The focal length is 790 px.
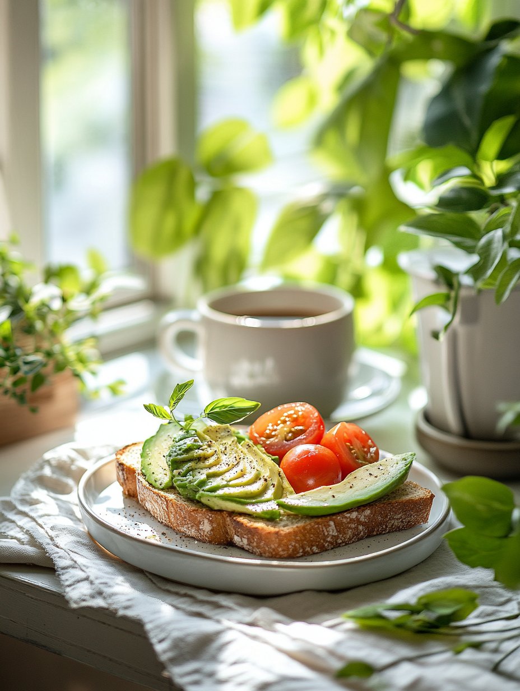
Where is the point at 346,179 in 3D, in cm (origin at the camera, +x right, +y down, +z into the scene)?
(11, -21, 99)

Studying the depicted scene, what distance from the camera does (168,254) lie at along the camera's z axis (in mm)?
994

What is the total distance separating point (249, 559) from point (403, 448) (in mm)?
298

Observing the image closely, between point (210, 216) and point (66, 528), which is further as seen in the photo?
point (210, 216)

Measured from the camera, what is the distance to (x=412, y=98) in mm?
1046

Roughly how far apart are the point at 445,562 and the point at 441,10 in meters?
0.69

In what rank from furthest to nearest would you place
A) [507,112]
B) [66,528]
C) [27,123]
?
1. [27,123]
2. [507,112]
3. [66,528]

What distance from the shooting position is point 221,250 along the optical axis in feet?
3.27

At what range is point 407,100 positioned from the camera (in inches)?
41.3

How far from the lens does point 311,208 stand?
3.09 feet

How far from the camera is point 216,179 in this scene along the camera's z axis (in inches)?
40.1

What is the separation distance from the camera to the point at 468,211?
1.78 ft

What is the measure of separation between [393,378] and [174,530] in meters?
0.37

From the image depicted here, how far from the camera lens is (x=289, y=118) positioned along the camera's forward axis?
103 centimetres

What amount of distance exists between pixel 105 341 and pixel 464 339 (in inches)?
20.4

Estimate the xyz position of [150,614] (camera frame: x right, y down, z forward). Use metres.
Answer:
(-0.06, 0.15, 0.43)

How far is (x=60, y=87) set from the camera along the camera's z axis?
0.96 metres

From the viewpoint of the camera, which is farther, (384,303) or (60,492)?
(384,303)

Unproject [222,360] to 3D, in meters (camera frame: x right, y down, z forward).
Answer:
(-0.03, 0.01, 0.71)

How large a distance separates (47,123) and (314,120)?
15.3 inches

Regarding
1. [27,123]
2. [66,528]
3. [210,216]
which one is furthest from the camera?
[210,216]

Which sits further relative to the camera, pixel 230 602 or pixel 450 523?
pixel 450 523

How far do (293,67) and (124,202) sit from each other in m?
0.31
